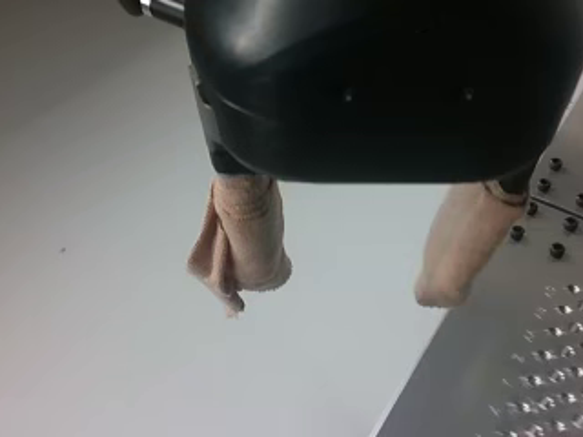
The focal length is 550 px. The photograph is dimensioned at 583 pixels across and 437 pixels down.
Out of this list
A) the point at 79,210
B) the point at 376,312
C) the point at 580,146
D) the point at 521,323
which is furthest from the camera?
the point at 79,210

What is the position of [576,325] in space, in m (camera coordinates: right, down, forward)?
(0.181, 0.068, 0.341)

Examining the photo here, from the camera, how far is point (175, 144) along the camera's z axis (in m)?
1.491

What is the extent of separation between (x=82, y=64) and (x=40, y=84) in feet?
0.466

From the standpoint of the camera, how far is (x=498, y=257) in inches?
14.98

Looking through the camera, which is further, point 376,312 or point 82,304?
point 82,304

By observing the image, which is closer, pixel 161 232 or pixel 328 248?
pixel 328 248

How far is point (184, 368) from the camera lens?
102.4 centimetres

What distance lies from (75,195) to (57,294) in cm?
29.8

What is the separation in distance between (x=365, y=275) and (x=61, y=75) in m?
1.197

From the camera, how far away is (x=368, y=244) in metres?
1.135

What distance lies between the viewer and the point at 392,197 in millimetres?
1231

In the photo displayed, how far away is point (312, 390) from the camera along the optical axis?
935mm

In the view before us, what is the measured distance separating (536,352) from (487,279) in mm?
59

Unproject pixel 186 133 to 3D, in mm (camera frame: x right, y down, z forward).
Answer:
(-280, -227, 1517)

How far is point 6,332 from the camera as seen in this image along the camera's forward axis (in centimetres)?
110.6

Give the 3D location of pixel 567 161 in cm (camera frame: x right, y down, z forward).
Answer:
(22.8, -4.8, 44.7)

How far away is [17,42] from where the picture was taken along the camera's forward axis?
1.876 m

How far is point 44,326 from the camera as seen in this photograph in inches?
43.63

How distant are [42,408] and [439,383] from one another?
0.884 m

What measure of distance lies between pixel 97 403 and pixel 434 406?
834 millimetres

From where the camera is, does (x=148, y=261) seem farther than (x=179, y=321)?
Yes

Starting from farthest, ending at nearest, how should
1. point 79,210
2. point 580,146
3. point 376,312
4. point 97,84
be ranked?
point 97,84
point 79,210
point 376,312
point 580,146
